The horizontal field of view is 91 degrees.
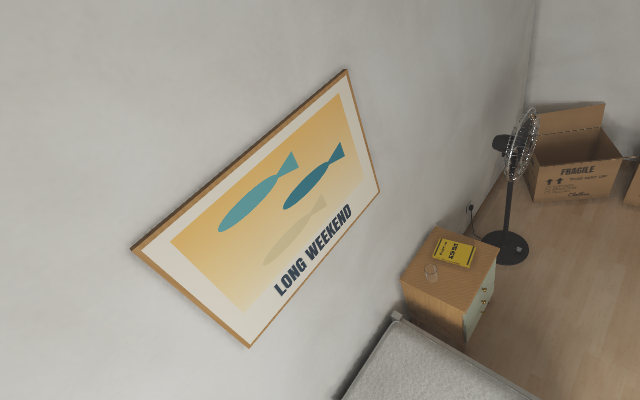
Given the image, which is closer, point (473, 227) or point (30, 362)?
point (30, 362)

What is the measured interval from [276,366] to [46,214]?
0.981 meters

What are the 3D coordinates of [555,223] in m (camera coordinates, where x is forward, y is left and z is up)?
(2.459, -1.828, -0.182)

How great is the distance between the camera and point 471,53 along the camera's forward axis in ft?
5.731

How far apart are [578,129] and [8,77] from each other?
3266 mm

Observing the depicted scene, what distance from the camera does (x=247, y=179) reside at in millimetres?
888

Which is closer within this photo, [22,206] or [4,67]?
[4,67]

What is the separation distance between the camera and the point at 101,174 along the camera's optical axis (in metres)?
0.648

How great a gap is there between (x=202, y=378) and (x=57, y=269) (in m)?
0.578

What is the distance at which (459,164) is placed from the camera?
2.090 m

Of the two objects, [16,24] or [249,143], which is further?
[249,143]

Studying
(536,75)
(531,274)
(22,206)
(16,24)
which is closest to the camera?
(16,24)

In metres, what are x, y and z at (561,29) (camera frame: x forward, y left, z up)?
(2.281, -1.739, 1.228)

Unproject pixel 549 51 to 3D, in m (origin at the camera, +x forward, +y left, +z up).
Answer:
(2.418, -1.751, 1.133)

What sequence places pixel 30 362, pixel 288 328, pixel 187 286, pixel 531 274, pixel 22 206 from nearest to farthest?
pixel 22 206 → pixel 30 362 → pixel 187 286 → pixel 288 328 → pixel 531 274

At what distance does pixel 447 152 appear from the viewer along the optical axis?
6.208ft

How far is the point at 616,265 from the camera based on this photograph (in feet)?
6.938

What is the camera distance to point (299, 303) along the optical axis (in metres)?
1.256

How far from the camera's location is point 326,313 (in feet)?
4.664

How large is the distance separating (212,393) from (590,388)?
78.44 inches

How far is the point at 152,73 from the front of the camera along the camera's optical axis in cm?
66.3

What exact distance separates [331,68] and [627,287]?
2.360 metres

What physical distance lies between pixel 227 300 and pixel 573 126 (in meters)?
2.903
